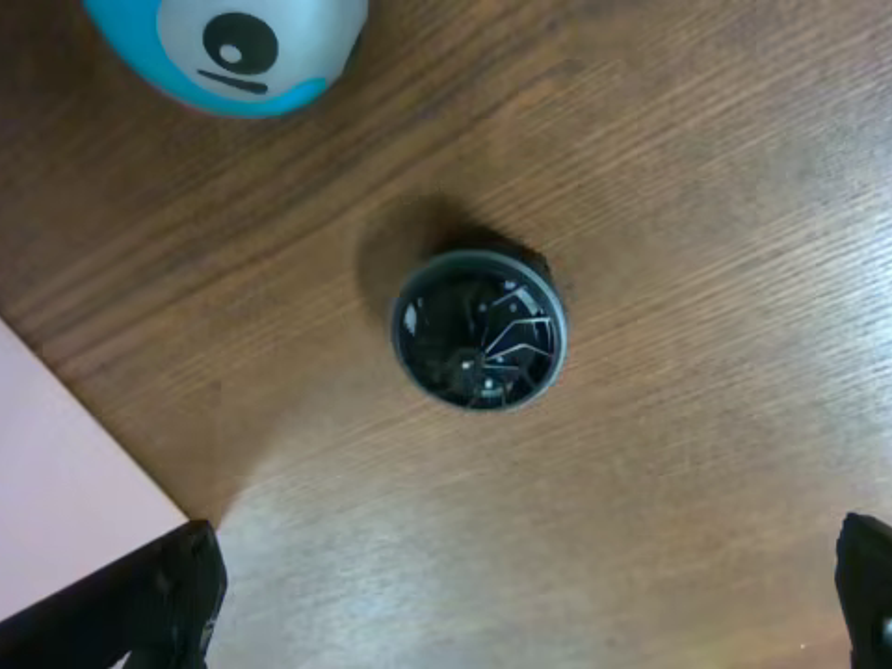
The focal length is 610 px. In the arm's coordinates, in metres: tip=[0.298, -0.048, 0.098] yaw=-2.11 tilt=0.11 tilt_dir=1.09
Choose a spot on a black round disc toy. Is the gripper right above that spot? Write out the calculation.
Black round disc toy: at (478, 324)
Spot straight below the gripper: (547, 329)
Offset right in the picture ≈ -0.020 m
Offset up in the picture ≈ 0.002 m
Picture right, in the arm's axes = (cos(yaw), sin(yaw)) = (cos(-2.11), sin(-2.11)) = (-0.513, -0.858)
Picture up, in the arm's axes = (-sin(yaw), cos(yaw)) = (0.858, -0.513)
Move = offset right * picture right + offset up * picture up = -0.020 * (-0.513, -0.858) + 0.002 * (0.858, -0.513) = (0.012, 0.016) m
Goal = tip + move = (0.298, -0.048) + (0.012, 0.016) = (0.310, -0.032) m
Distance to move = sqrt(0.012^2 + 0.016^2) = 0.02000 m
Lined up (within 0.02 m)? 0.02000 >= 0.02, so no
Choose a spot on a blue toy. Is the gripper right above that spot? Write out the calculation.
Blue toy: at (244, 56)
Spot straight below the gripper: (547, 329)
Offset right in the picture ≈ -0.061 m
Offset up in the picture ≈ 0.072 m
Picture right, in the arm's axes = (cos(yaw), sin(yaw)) = (cos(-2.11), sin(-2.11)) = (-0.513, -0.858)
Picture up, in the arm's axes = (-sin(yaw), cos(yaw)) = (0.858, -0.513)
Move = offset right * picture right + offset up * picture up = -0.061 * (-0.513, -0.858) + 0.072 * (0.858, -0.513) = (0.093, 0.015) m
Goal = tip + move = (0.298, -0.048) + (0.093, 0.015) = (0.391, -0.033) m
Distance to move = sqrt(0.093^2 + 0.015^2) = 0.094 m
Lined up (within 0.02 m)? 0.094 >= 0.02, so no
